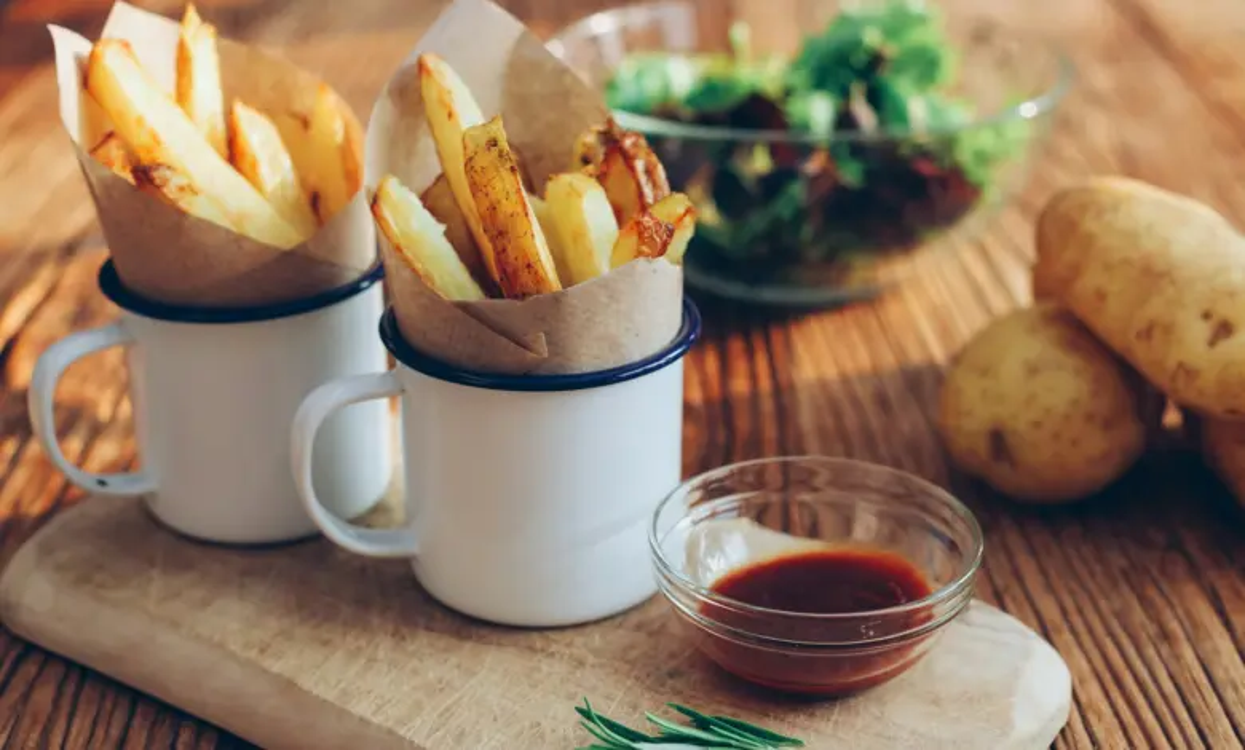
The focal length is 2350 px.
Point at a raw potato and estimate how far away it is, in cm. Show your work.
Pixel: (1041, 409)
Opposite edges: (948, 372), (1143, 449)
Apparent span = √((1143 − 948)² + (449 − 372)²) = 210 px
Physical span ≈ 6.4 cm
Depth = focal length × physical span / apparent span = 2350 × 6.4 / 210 = 71.6 cm
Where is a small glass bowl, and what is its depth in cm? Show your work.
Pixel: (803, 524)
Opposite edges: (653, 559), (976, 575)
Apparent span = √((976 − 653)² + (575 − 559)²) = 323 px
Physical span ≈ 9.2 cm
Depth = focal length × physical span / apparent span = 2350 × 9.2 / 323 = 66.9 cm
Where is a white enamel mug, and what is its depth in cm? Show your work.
Pixel: (519, 481)
Opposite edges: (296, 474), (679, 481)
Apparent span = √((679 − 296)² + (481 − 474)²) = 383 px
Physical span ≈ 10.5 cm
Depth = focal length × physical span / apparent span = 2350 × 10.5 / 383 = 64.4 cm
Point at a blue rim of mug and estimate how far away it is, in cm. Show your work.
Pixel: (540, 382)
Opposite edges: (390, 353), (690, 347)
Apparent span = √((690 − 390)² + (353 − 347)²) = 300 px
Physical span ≈ 8.0 cm
Depth = focal length × physical span / apparent span = 2350 × 8.0 / 300 = 62.7 cm
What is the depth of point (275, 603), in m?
0.66
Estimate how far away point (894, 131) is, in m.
0.86
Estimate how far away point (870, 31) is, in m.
0.89
